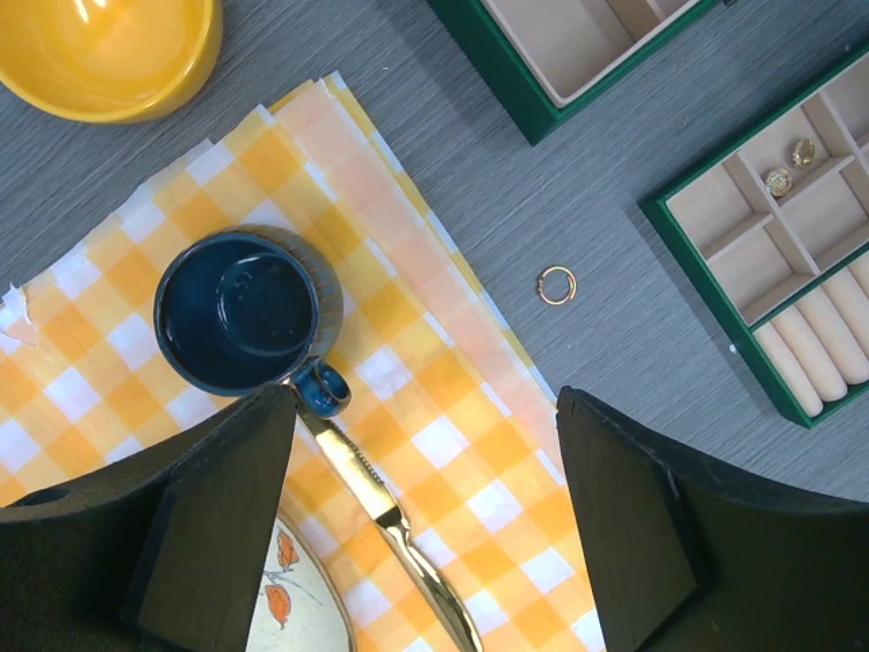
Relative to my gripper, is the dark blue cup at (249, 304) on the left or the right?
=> left
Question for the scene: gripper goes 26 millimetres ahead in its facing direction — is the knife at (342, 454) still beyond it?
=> yes
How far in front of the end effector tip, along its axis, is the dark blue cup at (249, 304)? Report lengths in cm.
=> 12.1
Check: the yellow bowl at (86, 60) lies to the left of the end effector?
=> yes
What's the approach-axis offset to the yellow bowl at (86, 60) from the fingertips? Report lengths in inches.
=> 7.7
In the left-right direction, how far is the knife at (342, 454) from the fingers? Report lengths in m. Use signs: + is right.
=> -0.050
